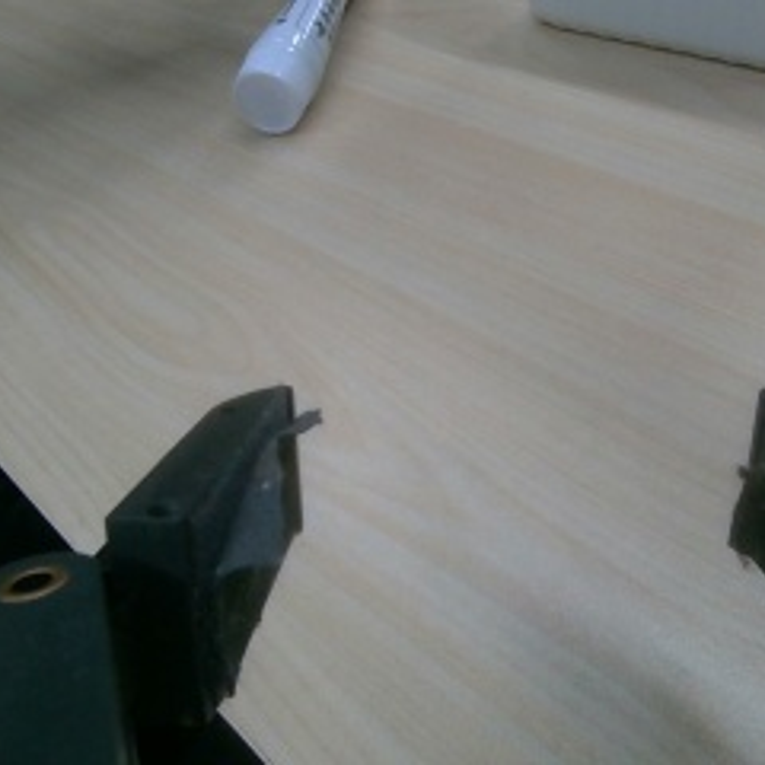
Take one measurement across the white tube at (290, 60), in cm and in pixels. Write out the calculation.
Actual size: about 2.6 cm
Edges: (256, 43), (319, 74)
Size in pixels = sqrt((319 - 256)^2 + (74 - 43)^2) = 70 px
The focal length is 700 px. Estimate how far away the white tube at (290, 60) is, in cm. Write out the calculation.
Depth = focal length * actual size / size in pixels = 700 * 2.6 / 70 = 26.0 cm
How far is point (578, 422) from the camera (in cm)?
17.2
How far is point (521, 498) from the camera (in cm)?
16.1
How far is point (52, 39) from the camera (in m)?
0.37
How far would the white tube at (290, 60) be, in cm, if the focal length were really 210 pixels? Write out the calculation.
Depth = focal length * actual size / size in pixels = 210 * 2.6 / 70 = 7.8 cm
